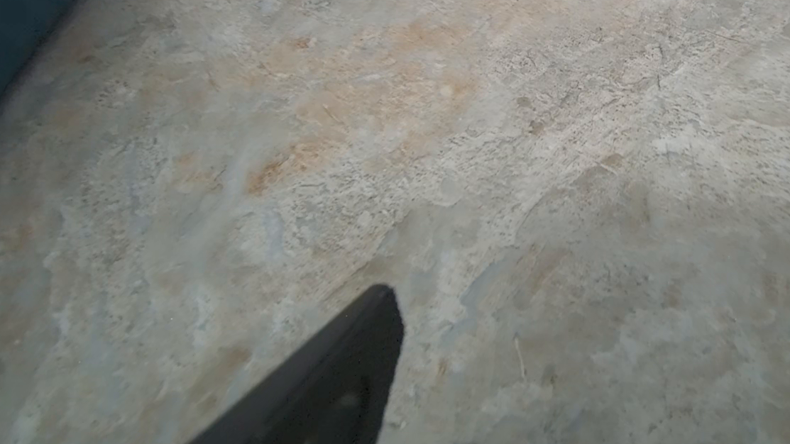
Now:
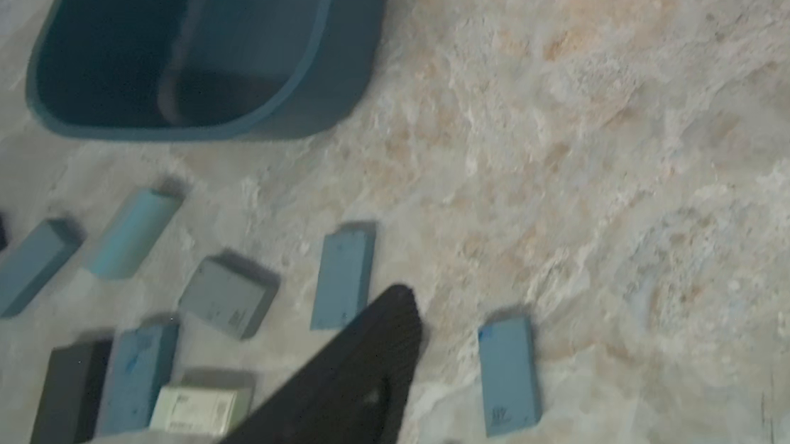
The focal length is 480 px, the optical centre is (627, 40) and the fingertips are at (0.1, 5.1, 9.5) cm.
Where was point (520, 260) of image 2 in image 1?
out of view
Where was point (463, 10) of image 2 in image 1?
[123, 131]
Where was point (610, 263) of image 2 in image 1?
out of view
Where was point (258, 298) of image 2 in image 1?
out of view
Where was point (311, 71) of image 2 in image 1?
out of view
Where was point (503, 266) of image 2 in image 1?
out of view
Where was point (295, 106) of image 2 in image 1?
out of view
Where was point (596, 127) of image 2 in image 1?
[312, 303]
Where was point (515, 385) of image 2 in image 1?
out of view
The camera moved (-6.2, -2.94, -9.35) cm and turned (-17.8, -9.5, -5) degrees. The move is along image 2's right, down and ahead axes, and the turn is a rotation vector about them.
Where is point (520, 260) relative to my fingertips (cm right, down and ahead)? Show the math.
Same point in image 1: out of view, so can't triangulate
Depth by eye ≈ 26.1 cm
Right of the camera ≈ -5.8 cm
Down from the camera ≈ 11.2 cm
From the fingertips = (right, down, depth) − fingertips = (-5.8, 11.2, 26.1) − (0.1, 5.1, 9.5) = (-5.9, 6.1, 16.6) cm
Is that point where the fingertips would close? no
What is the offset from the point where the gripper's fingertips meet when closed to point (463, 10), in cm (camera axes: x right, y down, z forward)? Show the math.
Same point in image 1: (123, 131)
Lens distortion: small
With the camera's turn undone = (123, 131) rotated by (17.8, 9.5, 5) degrees = (266, -57)
Parallax in x = 266 − 463 = -197 px
Pixels from centre = 266 − 627 = -361 px
Depth = (focal length × move right − pixels from centre × move ahead) / parallax = (480 × (-6.2) − (-361) × (-9.35)) / (-197) = (-2976 − 3375.35) / (-197) = -6351.35 / (-197) = 32.2 cm
Right of the camera ≈ -11.1 cm
Down from the camera ≈ -1.8 cm
From the fingertips = (right, down, depth) − fingertips = (-11.1, -1.8, 32.2) − (0.1, 5.1, 9.5) = (-11.2, -6.9, 22.7) cm
Is that point where the fingertips would close? no
